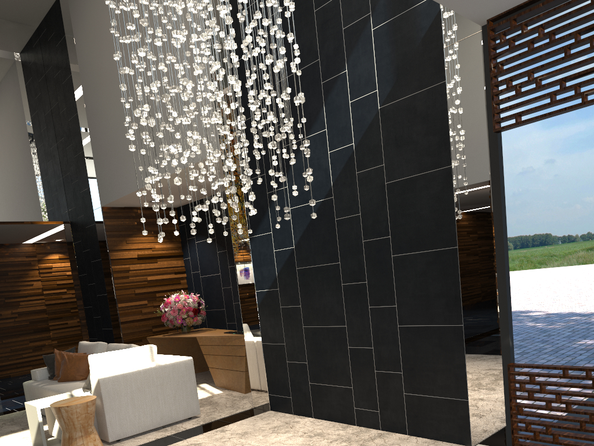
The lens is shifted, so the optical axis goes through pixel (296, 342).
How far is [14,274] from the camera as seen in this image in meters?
10.7

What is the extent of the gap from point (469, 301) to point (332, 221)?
1.43 metres

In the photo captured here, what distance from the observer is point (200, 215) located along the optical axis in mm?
8014

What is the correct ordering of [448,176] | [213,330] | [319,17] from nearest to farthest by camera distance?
[448,176]
[319,17]
[213,330]

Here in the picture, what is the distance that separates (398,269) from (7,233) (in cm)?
824

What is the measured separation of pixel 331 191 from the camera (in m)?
4.29

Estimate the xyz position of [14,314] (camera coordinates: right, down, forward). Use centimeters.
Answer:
(-604, -62, 1068)

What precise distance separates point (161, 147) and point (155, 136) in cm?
313

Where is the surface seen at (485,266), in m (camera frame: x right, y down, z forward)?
(1.29, -0.52, 3.42)

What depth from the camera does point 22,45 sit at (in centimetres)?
809

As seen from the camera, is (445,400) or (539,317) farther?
(445,400)

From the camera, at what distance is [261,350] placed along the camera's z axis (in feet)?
17.6

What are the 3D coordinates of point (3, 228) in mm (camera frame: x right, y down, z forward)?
(-5050, -1971, 8598)

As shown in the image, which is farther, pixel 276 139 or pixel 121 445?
pixel 121 445

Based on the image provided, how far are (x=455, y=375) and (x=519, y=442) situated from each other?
0.64 m

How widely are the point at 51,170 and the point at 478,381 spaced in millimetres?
7932

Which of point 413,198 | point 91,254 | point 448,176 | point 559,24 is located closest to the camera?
point 559,24

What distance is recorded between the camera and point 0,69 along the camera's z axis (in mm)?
7889

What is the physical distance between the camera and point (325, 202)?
4355 millimetres

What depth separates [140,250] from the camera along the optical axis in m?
8.07

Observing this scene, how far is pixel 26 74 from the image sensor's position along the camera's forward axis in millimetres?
8137

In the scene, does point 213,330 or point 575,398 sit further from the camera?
point 213,330

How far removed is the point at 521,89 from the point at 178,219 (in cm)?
647
